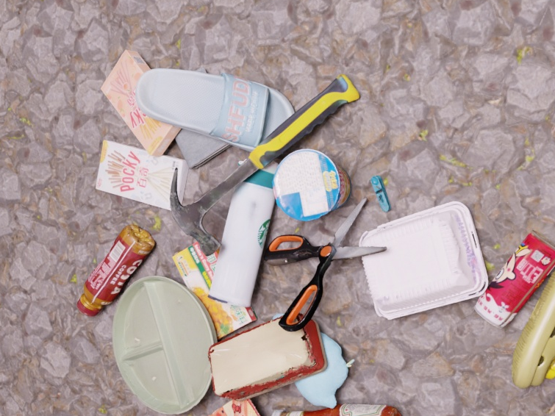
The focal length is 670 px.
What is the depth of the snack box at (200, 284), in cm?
109.0
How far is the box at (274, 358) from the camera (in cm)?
99.8
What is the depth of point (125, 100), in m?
1.063
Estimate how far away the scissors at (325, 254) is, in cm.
97.8
